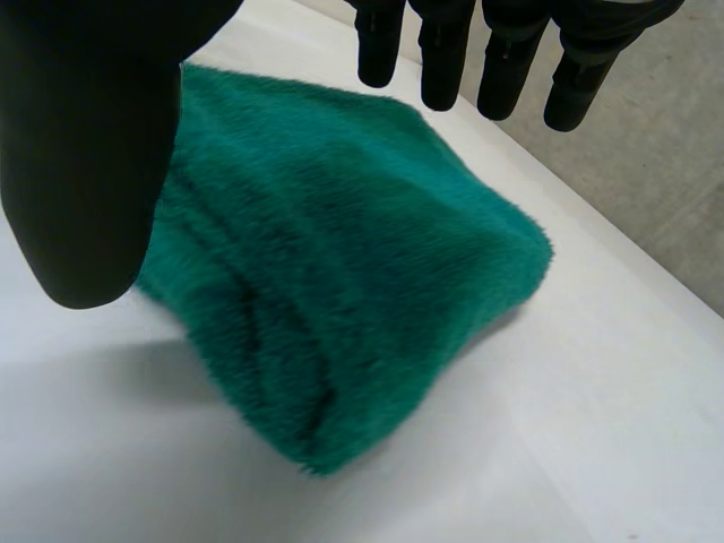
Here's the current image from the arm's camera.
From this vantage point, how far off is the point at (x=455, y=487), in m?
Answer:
Roughly 0.168 m
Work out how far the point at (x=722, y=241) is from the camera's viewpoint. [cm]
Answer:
Roughly 56.7 cm
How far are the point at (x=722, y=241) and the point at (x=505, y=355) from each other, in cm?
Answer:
Roughly 51.7 cm
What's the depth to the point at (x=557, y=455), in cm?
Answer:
Roughly 20.0 cm
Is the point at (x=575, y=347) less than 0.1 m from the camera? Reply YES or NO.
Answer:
NO
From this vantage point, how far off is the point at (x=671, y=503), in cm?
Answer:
Roughly 20.8 cm
